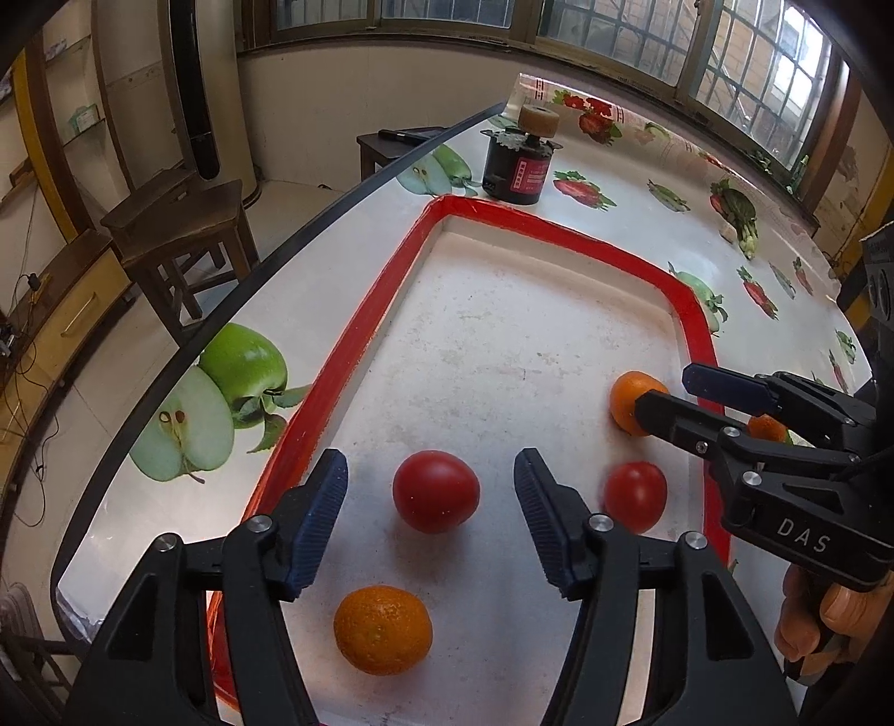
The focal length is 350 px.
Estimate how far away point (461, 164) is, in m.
0.286
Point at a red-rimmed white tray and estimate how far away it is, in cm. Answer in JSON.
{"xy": [357, 347], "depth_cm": 15.6}
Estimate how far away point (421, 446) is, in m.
0.150
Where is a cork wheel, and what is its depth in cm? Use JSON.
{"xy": [538, 121], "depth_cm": 21.6}
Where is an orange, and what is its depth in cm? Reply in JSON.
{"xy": [383, 628], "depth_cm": 8.4}
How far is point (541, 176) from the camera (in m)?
0.260
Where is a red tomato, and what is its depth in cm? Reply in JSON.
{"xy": [436, 490], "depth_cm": 11.4}
